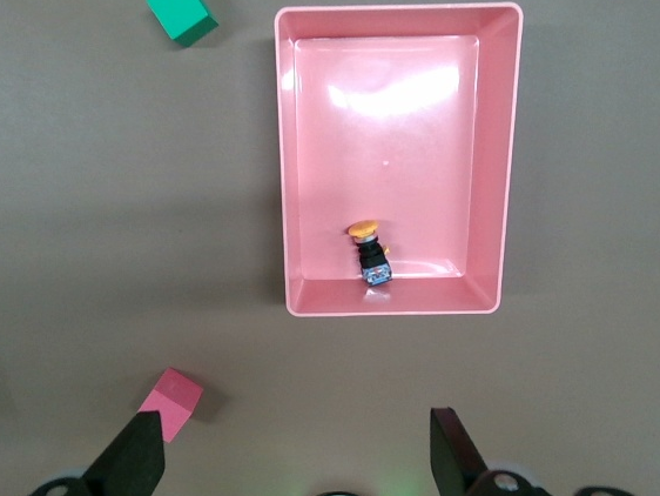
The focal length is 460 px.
Prompt: The green cube seen at <180, 9> vs the button seen at <369, 253>: is the first one farther from the camera?
Options: Yes | No
Response: No

Prompt: From this vantage point, how far off is the tray seen at <500, 153>?
Options: 325 millimetres | 489 millimetres
Response: 489 millimetres

Prompt: Distance from the button seen at <369, 253> to the tray seen at <500, 153>?
Options: 192 millimetres | 303 millimetres
Response: 192 millimetres

Prompt: Under 790 millimetres from the camera, the point at <287, 188>?
Options: Yes | No
Response: Yes

